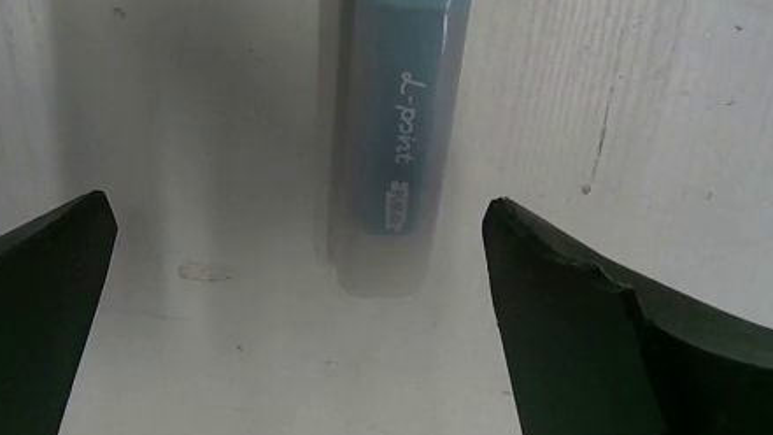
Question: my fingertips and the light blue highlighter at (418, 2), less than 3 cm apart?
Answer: No.

